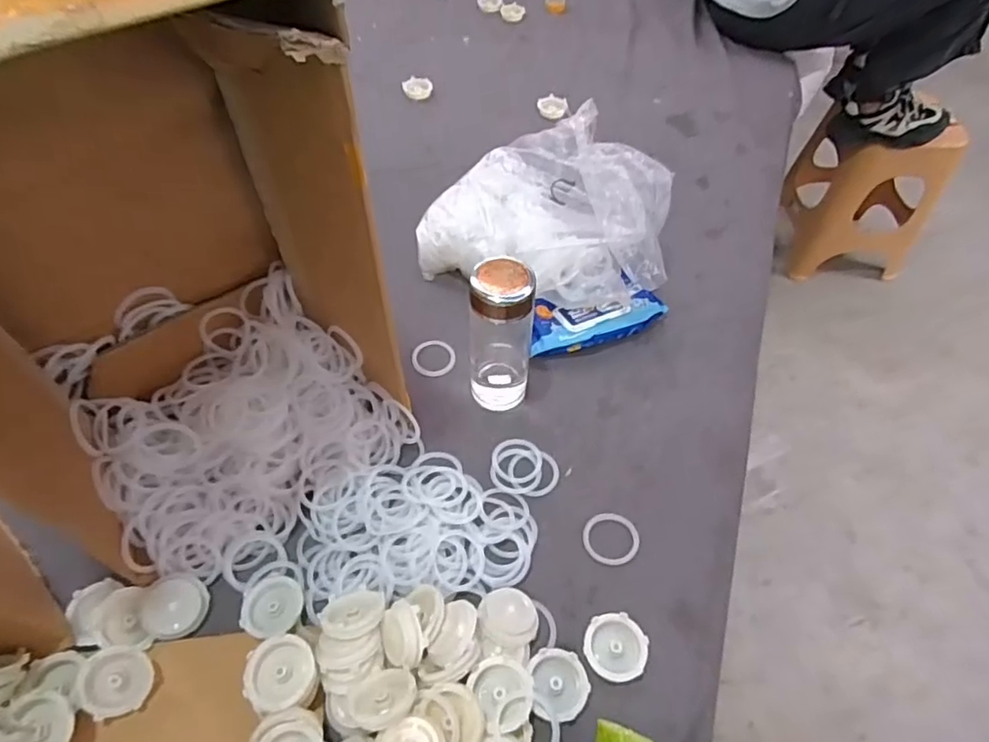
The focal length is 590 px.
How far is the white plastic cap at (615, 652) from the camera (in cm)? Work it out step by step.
Edge pixels: (615, 613), (616, 683)
Physical size ≈ 6.7 cm
Size in the image = sqrt((616 - 615)^2 + (683 - 613)^2) = 70 px
Distance from the camera = focal length * physical size / size in the image = 590 * 6.7 / 70 = 56.5 cm
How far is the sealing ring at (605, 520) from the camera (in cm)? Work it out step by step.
Edge pixels: (581, 539), (640, 539)
Physical size ≈ 6.3 cm
Size in the image = 640 - 581 = 59 px
Distance from the camera = focal length * physical size / size in the image = 590 * 6.3 / 59 = 63.0 cm
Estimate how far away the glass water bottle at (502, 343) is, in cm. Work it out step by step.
Edge pixels: (503, 256), (503, 411)
Physical size ≈ 17.5 cm
Size in the image = 411 - 256 = 155 px
Distance from the camera = focal length * physical size / size in the image = 590 * 17.5 / 155 = 66.6 cm
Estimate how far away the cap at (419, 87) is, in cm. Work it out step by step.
Edge pixels: (401, 88), (433, 88)
Physical size ≈ 6.4 cm
Size in the image = 433 - 401 = 32 px
Distance from the camera = focal length * physical size / size in the image = 590 * 6.4 / 32 = 118.0 cm
